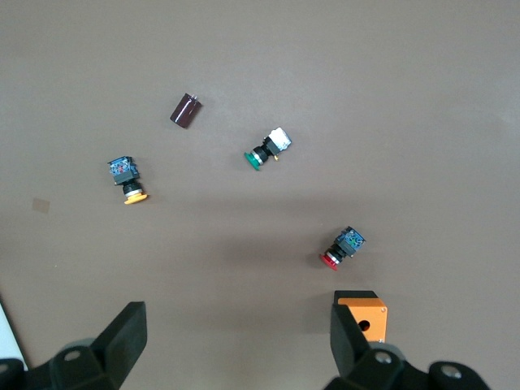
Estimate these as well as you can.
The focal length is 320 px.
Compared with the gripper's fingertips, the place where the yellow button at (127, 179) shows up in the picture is higher.
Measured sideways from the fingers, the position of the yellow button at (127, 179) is 21.3 centimeters to the left.
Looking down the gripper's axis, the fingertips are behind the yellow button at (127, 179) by 37.5 centimeters.
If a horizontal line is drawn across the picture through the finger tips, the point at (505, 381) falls below it.
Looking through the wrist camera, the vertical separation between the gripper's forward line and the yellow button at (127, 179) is 4.4 centimeters up.
